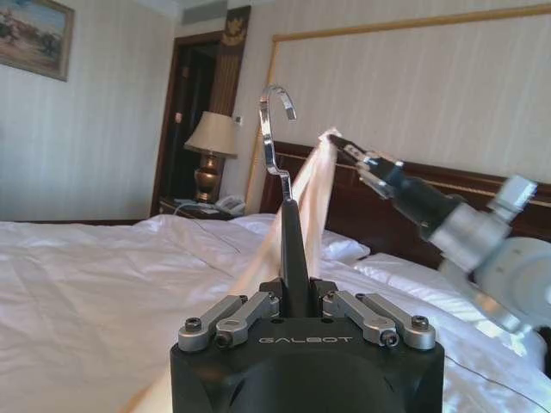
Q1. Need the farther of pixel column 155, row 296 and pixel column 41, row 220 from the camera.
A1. pixel column 41, row 220

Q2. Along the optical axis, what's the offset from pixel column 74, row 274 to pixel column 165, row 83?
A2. 263 centimetres

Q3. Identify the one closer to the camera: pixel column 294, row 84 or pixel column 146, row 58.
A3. pixel column 294, row 84

